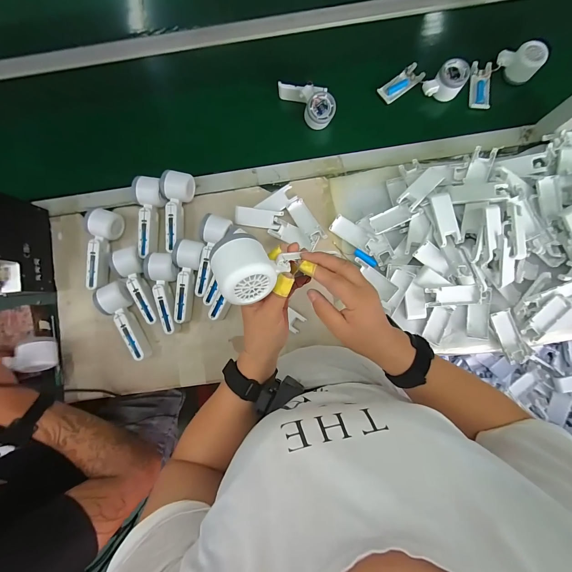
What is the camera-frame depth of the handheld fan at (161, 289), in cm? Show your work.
Edge pixels: (149, 254), (174, 332)
Real size parallel to the image plane: about 16.9 cm
Apparent size = sqrt((174 - 149)^2 + (332 - 254)^2) = 82 px
Focal length: about 290 px
Distance from the camera = focal length * real size / apparent size = 290 * 16.9 / 82 = 59.8 cm
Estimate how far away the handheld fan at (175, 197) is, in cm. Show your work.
Edge pixels: (171, 170), (171, 252)
Real size parallel to the image plane: about 17.1 cm
Apparent size = 252 - 170 = 82 px
Distance from the camera = focal length * real size / apparent size = 290 * 17.1 / 82 = 60.5 cm
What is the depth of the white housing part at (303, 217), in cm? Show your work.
Edge pixels: (294, 197), (323, 238)
Real size parallel to the image plane: about 10.7 cm
Apparent size = sqrt((323 - 294)^2 + (238 - 197)^2) = 50 px
Distance from the camera = focal length * real size / apparent size = 290 * 10.7 / 50 = 62.1 cm
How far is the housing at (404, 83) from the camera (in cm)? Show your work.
Edge pixels: (384, 101), (423, 72)
Real size parallel to the image plane: about 10.8 cm
Apparent size = sqrt((423 - 384)^2 + (101 - 72)^2) = 49 px
Distance from the camera = focal length * real size / apparent size = 290 * 10.8 / 49 = 63.9 cm
